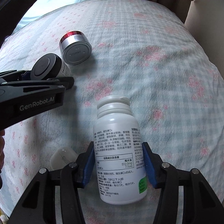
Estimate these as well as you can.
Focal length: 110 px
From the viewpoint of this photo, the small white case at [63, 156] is 112 mm away.
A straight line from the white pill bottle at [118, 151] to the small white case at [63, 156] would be 77 mm long.
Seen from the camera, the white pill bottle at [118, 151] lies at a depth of 82 mm.
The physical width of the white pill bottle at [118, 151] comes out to 44 mm.
